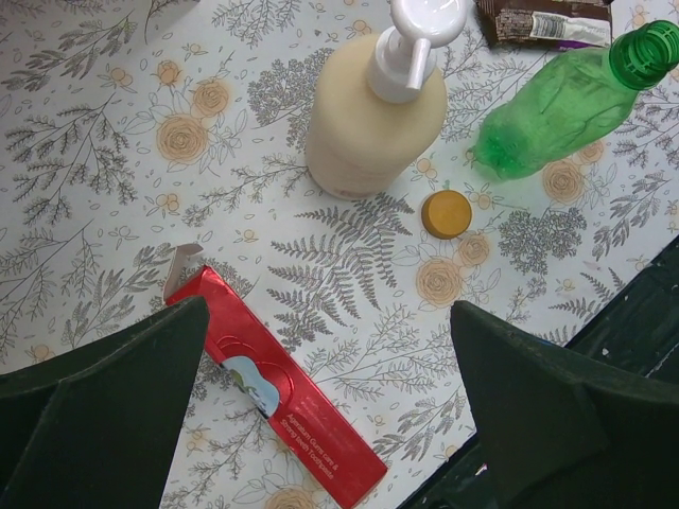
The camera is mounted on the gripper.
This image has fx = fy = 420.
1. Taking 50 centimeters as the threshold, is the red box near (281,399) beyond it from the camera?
no
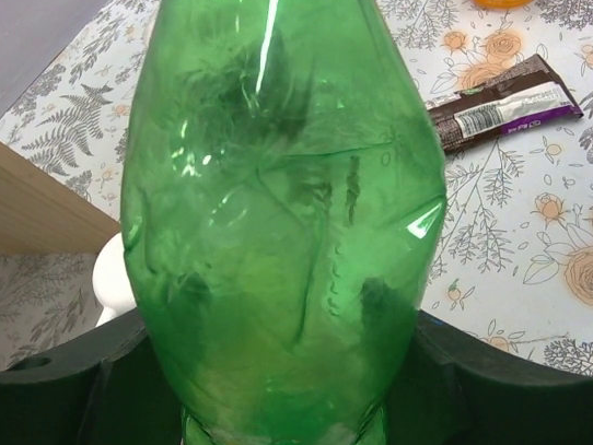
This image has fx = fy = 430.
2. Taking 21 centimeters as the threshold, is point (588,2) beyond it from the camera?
yes
